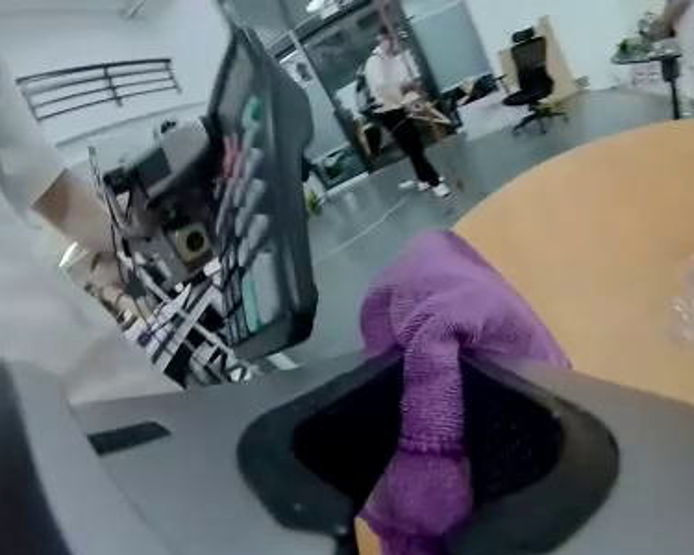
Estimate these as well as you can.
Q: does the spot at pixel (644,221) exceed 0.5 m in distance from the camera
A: no
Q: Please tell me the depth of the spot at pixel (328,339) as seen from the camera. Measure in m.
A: 1.90 m
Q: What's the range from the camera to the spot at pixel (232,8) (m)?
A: 3.36 m
